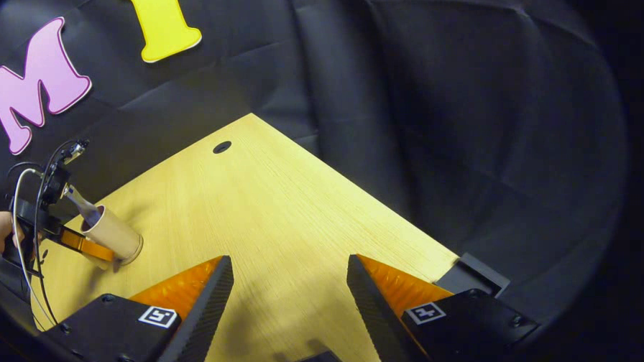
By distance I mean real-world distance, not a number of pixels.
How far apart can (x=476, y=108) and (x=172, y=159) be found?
2.530ft

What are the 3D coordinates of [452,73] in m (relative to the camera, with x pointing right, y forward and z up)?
(0.251, 0.334, 0.210)

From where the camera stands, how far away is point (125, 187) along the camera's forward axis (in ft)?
1.72

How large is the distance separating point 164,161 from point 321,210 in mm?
549

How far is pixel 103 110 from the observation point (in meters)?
0.37

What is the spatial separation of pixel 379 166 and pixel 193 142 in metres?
0.57

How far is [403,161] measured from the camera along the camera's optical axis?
62.8 cm

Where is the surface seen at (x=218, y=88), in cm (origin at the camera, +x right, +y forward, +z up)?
(-28.6, 55.6, 29.4)

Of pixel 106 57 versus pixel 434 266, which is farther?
pixel 106 57

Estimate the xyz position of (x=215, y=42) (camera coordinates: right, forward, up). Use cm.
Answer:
(-26.6, 45.7, 41.3)

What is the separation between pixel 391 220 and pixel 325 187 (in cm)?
12.0

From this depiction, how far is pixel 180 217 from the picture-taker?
1.209 feet

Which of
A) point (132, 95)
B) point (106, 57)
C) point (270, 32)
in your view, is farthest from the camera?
point (270, 32)

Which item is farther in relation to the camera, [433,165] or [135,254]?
[433,165]

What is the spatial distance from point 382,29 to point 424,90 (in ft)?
0.55

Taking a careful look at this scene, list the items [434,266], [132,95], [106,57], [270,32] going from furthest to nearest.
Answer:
[270,32] > [132,95] > [106,57] > [434,266]

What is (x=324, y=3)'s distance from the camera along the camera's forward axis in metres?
0.41

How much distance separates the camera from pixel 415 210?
0.68 m

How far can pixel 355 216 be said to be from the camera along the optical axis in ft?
0.98

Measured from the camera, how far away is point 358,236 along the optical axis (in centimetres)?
27.4

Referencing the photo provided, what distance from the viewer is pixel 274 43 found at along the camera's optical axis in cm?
54.6

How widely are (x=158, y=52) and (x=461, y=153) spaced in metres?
0.77

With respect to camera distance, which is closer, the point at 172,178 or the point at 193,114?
the point at 172,178
